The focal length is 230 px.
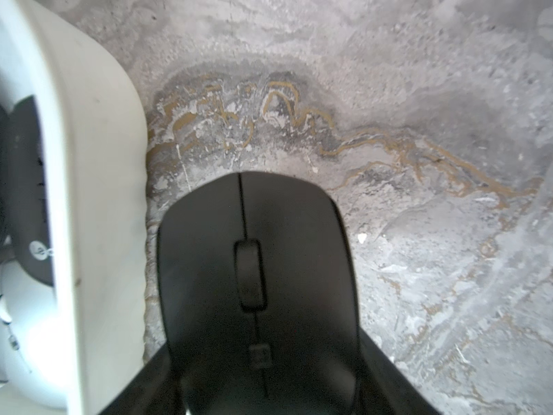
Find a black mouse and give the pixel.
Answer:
[253,273]

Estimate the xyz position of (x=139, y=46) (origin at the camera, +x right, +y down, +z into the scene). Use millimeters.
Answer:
(-68, -75, 113)

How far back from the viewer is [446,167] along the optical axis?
0.125m

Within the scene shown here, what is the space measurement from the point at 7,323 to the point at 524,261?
300 millimetres

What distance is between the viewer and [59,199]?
6.5cm

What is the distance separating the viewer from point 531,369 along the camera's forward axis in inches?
6.24

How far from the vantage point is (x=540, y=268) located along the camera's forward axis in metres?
0.139

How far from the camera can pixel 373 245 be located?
13.8cm

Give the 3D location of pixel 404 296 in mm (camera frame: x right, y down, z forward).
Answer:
(79, 51, 146)

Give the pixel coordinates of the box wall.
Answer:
(95, 179)

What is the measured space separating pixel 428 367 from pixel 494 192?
114 millimetres

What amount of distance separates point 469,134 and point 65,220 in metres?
0.173

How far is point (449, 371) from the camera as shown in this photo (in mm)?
161

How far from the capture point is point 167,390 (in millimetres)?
68

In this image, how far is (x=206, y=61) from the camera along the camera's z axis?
0.114m

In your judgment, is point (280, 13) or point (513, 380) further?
point (513, 380)

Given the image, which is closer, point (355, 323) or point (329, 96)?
point (355, 323)

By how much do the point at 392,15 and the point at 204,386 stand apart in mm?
156

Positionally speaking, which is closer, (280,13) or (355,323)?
(355,323)
